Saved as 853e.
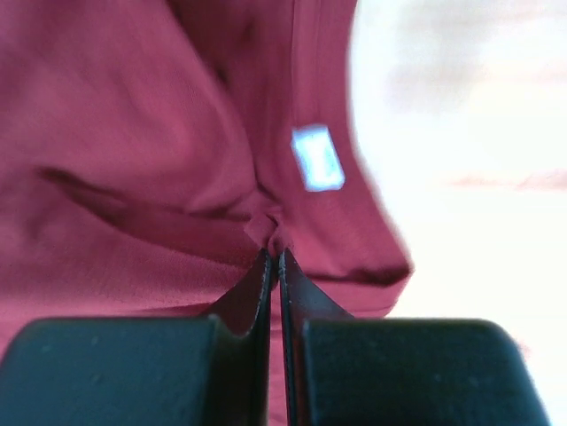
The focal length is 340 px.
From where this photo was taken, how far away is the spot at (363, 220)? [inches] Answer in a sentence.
Looking through the camera, the spot at (363, 220) is about 7.2 inches away.
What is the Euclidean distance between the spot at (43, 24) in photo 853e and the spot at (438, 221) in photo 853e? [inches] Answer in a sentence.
The 3D distance between the spot at (43, 24) in photo 853e and the spot at (438, 221) in photo 853e comes to 8.3 inches.
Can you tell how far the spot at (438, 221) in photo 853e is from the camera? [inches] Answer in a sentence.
Looking through the camera, the spot at (438, 221) in photo 853e is about 7.7 inches away.
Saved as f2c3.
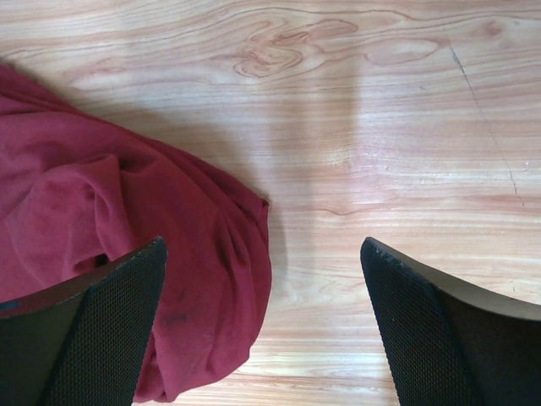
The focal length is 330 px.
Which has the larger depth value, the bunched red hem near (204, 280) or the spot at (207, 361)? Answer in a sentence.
For the bunched red hem near (204, 280) versus the spot at (207, 361), the deeper object is the spot at (207, 361).
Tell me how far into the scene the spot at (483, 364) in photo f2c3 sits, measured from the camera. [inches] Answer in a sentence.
The range from the camera to the spot at (483, 364) in photo f2c3 is 2.6 inches.
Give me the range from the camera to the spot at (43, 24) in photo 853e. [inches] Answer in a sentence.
In camera coordinates, the spot at (43, 24) in photo 853e has a depth of 5.2 inches.
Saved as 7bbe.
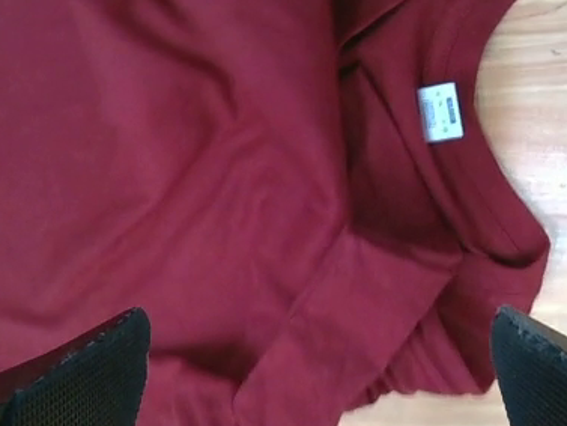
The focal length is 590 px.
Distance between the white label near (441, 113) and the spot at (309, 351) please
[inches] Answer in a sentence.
The segment joining the white label near (441, 113) and the spot at (309, 351) has a length of 5.1 inches.
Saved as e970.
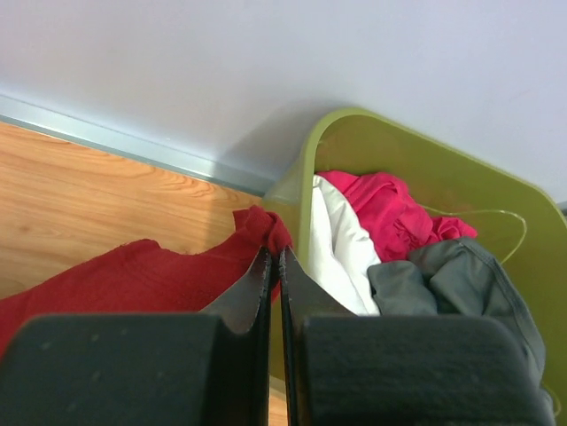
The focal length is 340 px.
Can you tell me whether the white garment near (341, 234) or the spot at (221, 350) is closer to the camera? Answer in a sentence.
Of the white garment near (341, 234) and the spot at (221, 350), the shallower in depth is the spot at (221, 350).
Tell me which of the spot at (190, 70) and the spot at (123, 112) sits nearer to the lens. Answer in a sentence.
In the depth comparison of the spot at (190, 70) and the spot at (123, 112), the closer one is the spot at (190, 70).
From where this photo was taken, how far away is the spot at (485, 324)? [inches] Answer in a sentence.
The estimated depth of the spot at (485, 324) from the camera is 1.3 inches.
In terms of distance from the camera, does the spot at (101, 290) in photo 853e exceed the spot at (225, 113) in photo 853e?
Yes
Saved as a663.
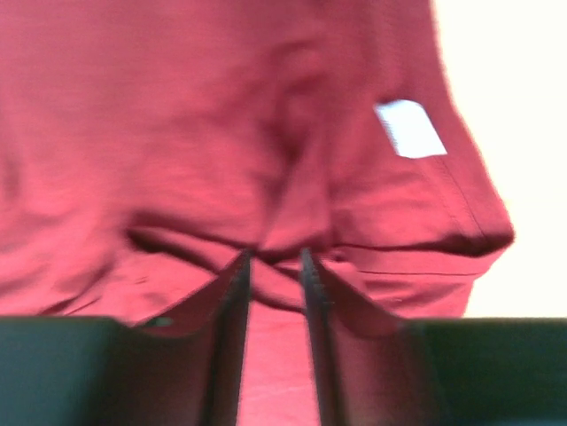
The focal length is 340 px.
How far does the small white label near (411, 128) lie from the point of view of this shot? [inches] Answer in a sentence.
The distance between the lens and the small white label near (411, 128) is 5.8 inches.
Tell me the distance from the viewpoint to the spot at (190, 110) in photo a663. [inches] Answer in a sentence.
The spot at (190, 110) in photo a663 appears at a camera distance of 5.2 inches.
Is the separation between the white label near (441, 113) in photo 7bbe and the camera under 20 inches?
Yes
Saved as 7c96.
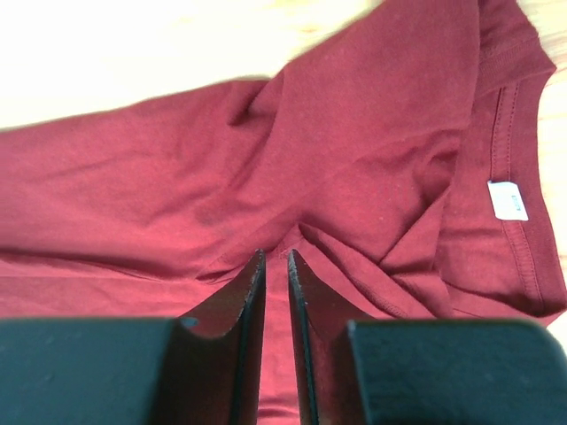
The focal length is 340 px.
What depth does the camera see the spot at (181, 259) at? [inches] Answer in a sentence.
The range from the camera to the spot at (181, 259) is 10.6 inches.
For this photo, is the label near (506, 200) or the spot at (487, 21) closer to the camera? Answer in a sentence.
Of the spot at (487, 21) and the label near (506, 200), the one nearer the lens is the spot at (487, 21).
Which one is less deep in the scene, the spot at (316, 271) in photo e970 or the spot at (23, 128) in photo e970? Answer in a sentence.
Comparing how far the spot at (316, 271) in photo e970 and the spot at (23, 128) in photo e970 are from the camera, the nearer is the spot at (316, 271) in photo e970.
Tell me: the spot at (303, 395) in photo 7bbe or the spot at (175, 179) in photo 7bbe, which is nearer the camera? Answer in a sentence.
Depth-wise, of the spot at (303, 395) in photo 7bbe and the spot at (175, 179) in photo 7bbe, the nearer is the spot at (303, 395) in photo 7bbe.
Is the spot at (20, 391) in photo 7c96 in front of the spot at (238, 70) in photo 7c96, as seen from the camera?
Yes
